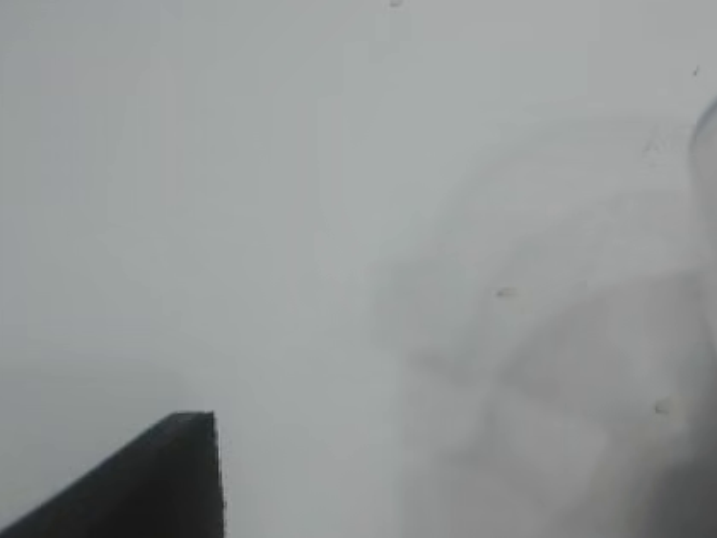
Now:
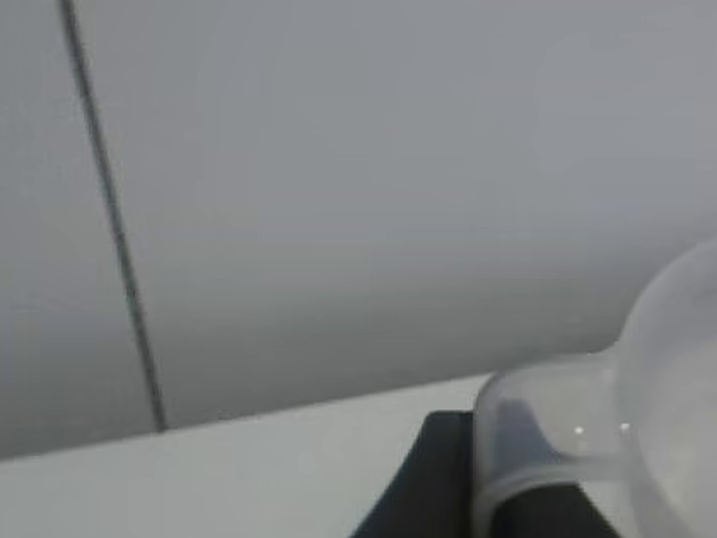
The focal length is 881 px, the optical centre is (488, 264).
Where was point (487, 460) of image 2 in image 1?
on the gripper
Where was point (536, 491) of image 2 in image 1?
on the gripper
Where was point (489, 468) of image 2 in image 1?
on the gripper
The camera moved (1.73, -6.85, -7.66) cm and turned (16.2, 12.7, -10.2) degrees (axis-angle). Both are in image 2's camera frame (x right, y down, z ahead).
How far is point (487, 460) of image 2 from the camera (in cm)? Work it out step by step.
Match in image 1: it moves with the camera, so can't triangulate
Depth ~ 10.6 cm
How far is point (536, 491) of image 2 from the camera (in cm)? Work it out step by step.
Match in image 1: it moves with the camera, so can't triangulate
Depth ~ 9.6 cm
